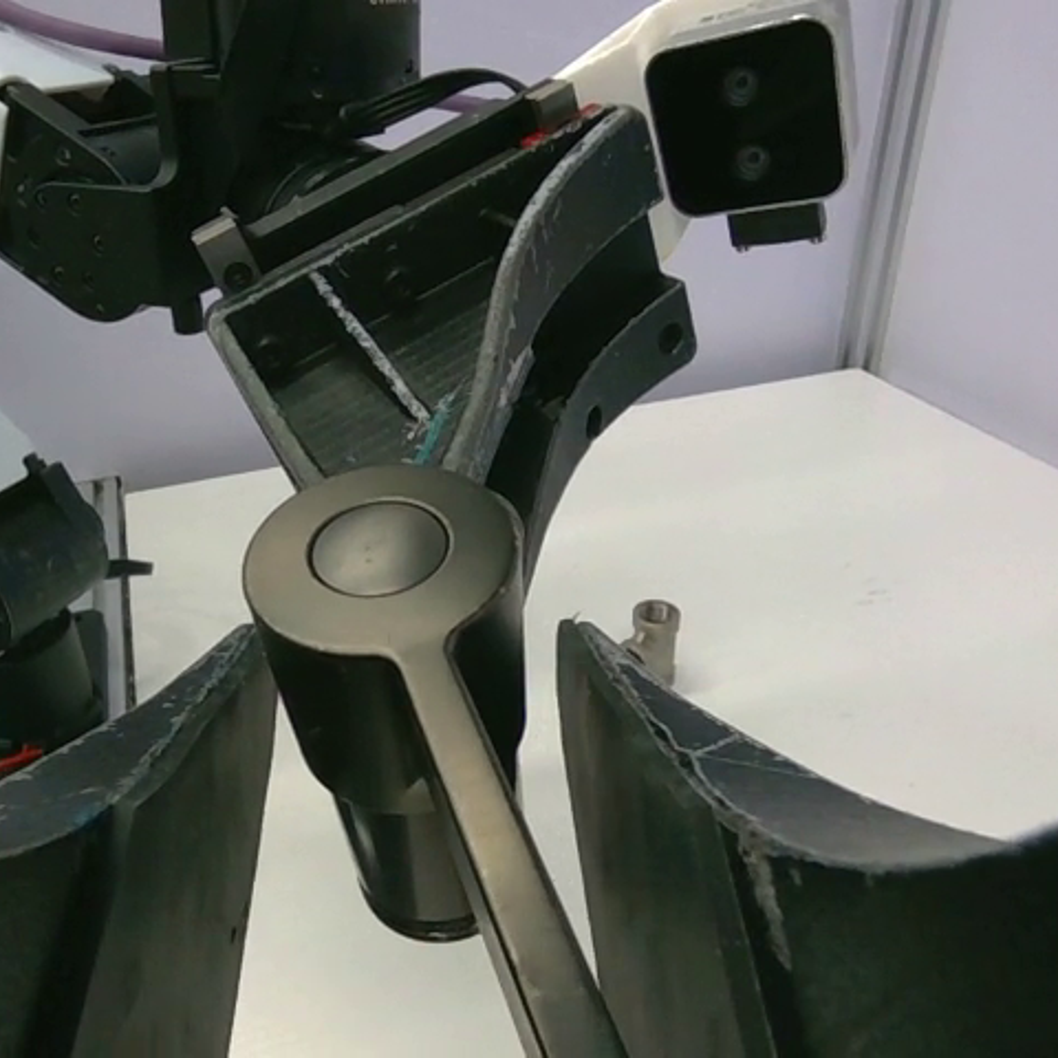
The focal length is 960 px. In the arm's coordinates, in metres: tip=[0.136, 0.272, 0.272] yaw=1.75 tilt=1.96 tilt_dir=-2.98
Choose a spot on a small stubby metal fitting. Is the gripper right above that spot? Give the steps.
Small stubby metal fitting: pixel (653, 616)
Spot straight below the gripper: below the picture
Gap right in the picture ≈ 0.117 m
Gap up in the picture ≈ 0.314 m
Picture right, in the arm's axes = (cos(yaw), sin(yaw)) = (cos(1.75), sin(1.75)) = (-0.178, 0.984)
Picture up, in the arm's axes = (-sin(yaw), cos(yaw)) = (-0.984, -0.178)
Move = gap right * picture right + gap up * picture up = 0.117 * (-0.178, 0.984) + 0.314 * (-0.984, -0.178) = (-0.330, 0.059) m
New position = tip + move = (0.136, 0.272) + (-0.330, 0.059) = (-0.194, 0.331) m
Length of the move = sqrt((-0.330)^2 + 0.059^2) = 0.335 m
Lined up (within 0.02 m)? 0.335 >= 0.02, so no
